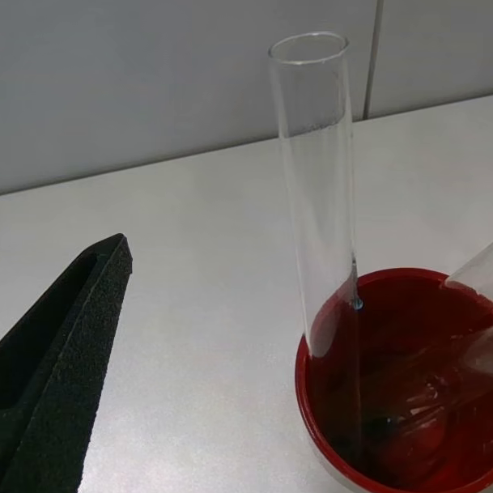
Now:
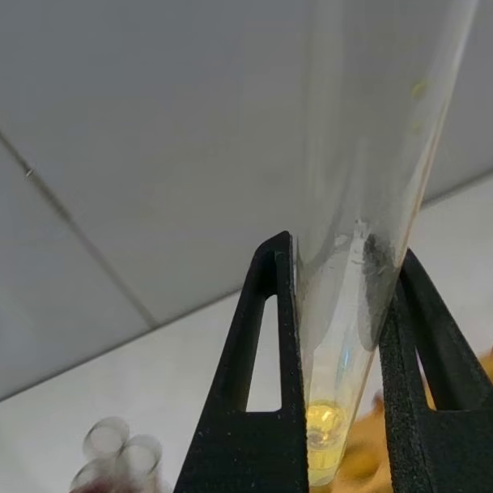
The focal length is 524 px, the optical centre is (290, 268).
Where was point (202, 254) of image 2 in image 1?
[481, 9]
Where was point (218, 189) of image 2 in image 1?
out of view
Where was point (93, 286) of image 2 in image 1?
[333, 9]
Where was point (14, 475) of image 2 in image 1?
[153, 259]
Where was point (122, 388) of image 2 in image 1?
[308, 180]
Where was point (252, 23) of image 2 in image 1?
out of view
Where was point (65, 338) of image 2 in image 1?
[252, 89]
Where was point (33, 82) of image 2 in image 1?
out of view
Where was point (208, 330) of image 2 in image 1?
[430, 131]
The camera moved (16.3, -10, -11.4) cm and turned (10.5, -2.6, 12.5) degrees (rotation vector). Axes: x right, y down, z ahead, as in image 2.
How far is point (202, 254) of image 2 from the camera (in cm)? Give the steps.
Same point in image 1: (481, 9)
Lens distortion: small
Corrected for the turn = (481, 9) rotated by (-10.5, 2.6, -12.5) degrees = (445, 82)
Disparity in x = 445 − 202 = 243 px
Pixels from centre = 445 − 290 = 155 px
Depth = (focal length × move right − pixels from centre × move ahead) / disparity = (524 × 16.3 − 155 × (-11.4)) / 243 = (8541.2 − (-1767)) / 243 = 10308.2 / 243 = 42.4 cm
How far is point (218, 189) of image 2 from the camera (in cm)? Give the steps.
Same point in image 1: out of view, so can't triangulate
Estimated depth ≈ 38.2 cm
